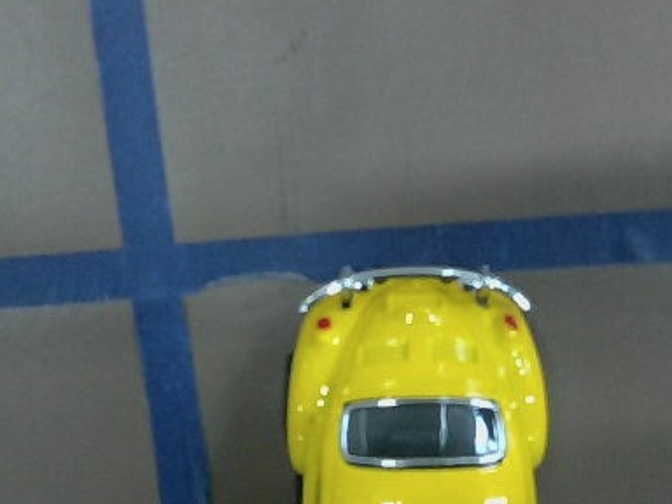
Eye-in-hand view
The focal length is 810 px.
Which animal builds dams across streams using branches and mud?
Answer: The beaver
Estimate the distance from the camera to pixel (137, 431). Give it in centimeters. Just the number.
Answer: 16.6
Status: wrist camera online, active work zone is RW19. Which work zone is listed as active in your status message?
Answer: RW19
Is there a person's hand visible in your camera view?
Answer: No, there isn't.
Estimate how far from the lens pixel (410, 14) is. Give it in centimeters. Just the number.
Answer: 15.2
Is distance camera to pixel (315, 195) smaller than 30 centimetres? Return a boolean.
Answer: True
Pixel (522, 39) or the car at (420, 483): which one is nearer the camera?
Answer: car at (420, 483)
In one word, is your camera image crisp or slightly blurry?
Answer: Blurry
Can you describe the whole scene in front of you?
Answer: I'm looking down at a dull grey-brown surface with two strips of blue tape crossing on the left side. A shiny yellow toy car with a chrome bumper and a dark window sits at the bottom, partly cut off by the edge of the view.
